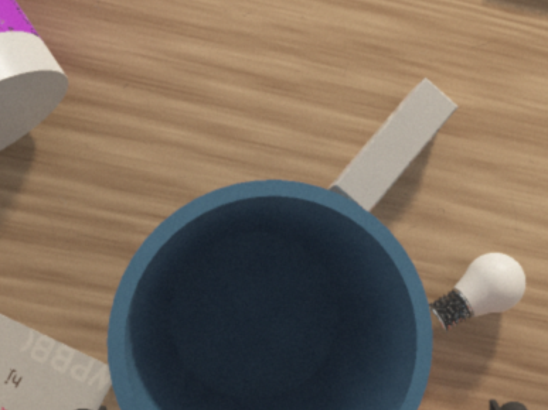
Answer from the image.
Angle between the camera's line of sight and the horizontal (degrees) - 84°
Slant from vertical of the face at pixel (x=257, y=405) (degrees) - 7°
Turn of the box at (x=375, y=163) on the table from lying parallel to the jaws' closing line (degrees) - 49°
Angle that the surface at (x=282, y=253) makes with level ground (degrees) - 0°
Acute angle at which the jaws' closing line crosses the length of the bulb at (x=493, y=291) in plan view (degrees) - 30°
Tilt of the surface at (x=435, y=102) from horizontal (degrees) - 0°
